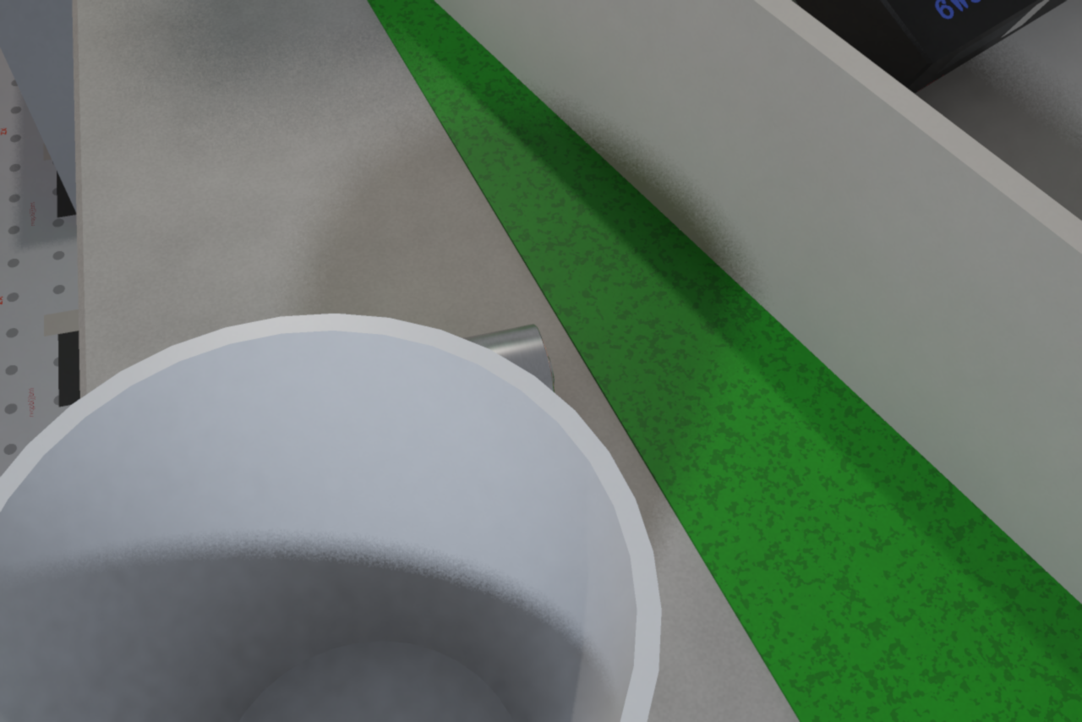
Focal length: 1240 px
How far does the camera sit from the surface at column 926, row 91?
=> It's 32.1 cm away.
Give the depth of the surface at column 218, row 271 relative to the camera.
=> About 29.1 cm from the camera.
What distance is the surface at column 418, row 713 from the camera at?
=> 22.8 cm or so.
